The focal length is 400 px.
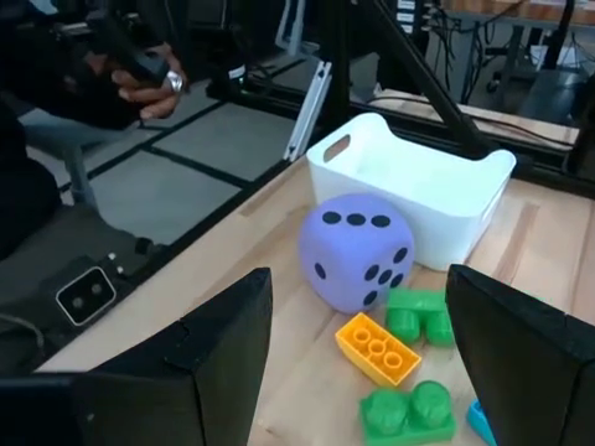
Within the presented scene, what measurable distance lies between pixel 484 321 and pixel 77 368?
365mm

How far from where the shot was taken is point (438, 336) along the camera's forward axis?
0.324 m

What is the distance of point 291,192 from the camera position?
51.7 cm

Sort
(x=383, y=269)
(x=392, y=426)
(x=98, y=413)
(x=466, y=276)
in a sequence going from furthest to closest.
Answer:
1. (x=383, y=269)
2. (x=392, y=426)
3. (x=466, y=276)
4. (x=98, y=413)

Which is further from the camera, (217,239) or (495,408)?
(217,239)

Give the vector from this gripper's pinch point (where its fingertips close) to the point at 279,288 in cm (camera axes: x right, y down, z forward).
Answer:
(-3.6, 4.6, 29.2)

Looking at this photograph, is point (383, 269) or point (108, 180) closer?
point (383, 269)

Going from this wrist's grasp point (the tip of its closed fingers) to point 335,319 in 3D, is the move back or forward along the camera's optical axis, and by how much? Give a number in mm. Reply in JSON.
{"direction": "forward", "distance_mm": 258}

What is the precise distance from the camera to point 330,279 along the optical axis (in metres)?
0.349

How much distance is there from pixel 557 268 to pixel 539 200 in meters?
0.114

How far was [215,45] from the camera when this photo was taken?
27.42 inches

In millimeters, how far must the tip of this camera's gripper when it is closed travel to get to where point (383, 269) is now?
239

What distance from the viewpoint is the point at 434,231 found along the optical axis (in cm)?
36.1

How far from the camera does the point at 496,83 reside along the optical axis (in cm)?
219.0

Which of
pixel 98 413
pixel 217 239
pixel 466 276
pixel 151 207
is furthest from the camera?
pixel 151 207

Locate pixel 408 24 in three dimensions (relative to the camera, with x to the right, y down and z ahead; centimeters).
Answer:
(43.1, -77.2, 152.4)

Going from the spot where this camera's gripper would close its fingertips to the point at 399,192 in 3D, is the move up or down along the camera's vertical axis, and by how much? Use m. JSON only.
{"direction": "up", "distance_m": 0.046}

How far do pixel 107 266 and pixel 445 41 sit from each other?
1.445 m

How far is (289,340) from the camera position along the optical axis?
0.354 meters

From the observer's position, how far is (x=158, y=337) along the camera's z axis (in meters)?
0.070

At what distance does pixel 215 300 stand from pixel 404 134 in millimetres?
552

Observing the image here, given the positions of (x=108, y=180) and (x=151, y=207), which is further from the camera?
(x=108, y=180)

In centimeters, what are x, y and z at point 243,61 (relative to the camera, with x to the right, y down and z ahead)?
(-9.4, -28.7, 72.2)

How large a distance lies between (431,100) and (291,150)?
20.4 centimetres

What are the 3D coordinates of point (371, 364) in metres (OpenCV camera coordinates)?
(0.056, 0.108, 0.304)

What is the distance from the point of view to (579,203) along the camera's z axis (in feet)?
1.499

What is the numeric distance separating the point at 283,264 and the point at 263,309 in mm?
331
